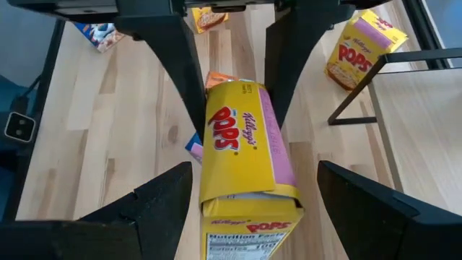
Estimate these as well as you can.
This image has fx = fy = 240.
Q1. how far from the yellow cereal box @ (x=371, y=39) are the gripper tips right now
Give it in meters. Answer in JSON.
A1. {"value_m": 0.305}

